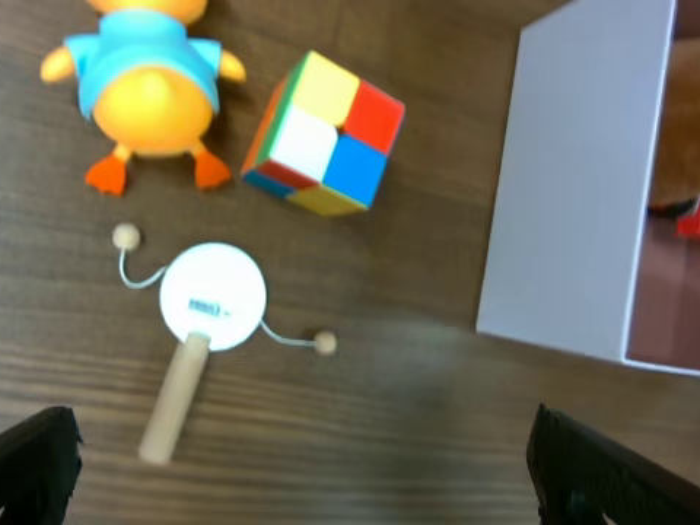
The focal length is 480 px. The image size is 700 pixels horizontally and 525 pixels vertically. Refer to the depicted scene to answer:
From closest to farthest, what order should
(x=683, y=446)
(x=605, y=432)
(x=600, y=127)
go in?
(x=600, y=127)
(x=605, y=432)
(x=683, y=446)

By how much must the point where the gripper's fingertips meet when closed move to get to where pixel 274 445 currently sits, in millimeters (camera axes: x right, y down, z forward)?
(-29, 61, 146)

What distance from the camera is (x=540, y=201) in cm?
26.6

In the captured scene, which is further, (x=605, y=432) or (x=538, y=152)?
(x=605, y=432)

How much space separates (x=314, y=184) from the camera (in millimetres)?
198

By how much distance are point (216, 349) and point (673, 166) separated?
260 millimetres

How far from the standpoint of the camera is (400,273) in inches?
10.71

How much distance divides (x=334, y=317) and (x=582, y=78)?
0.179 metres

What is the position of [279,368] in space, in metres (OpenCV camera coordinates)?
(-0.037, 0.054, 0.241)

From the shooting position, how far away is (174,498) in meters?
0.219

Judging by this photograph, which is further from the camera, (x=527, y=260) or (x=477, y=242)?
(x=477, y=242)

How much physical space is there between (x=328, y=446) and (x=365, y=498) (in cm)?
3.9

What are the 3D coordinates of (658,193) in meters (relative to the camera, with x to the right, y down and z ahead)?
(0.174, -0.039, 0.285)

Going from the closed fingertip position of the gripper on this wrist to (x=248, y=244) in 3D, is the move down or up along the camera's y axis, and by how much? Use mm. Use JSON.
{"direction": "up", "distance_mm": 43}

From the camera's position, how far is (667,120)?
0.262 metres

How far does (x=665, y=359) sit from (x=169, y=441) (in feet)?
1.116

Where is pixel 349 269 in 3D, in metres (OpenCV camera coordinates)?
(-0.001, 0.004, 0.258)

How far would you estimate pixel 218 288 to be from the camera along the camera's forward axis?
217 millimetres

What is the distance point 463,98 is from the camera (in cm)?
28.9

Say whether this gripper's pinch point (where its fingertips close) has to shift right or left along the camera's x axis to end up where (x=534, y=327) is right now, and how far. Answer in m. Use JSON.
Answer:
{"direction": "right", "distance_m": 0.104}

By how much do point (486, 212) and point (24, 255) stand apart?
24.9cm

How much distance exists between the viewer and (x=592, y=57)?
252 mm

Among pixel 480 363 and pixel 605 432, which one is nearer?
pixel 480 363

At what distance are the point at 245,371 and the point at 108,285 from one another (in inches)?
3.05

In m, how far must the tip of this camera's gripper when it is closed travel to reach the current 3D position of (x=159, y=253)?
0.149

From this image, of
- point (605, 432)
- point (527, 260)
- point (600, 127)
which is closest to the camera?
point (600, 127)

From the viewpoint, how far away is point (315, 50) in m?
0.247
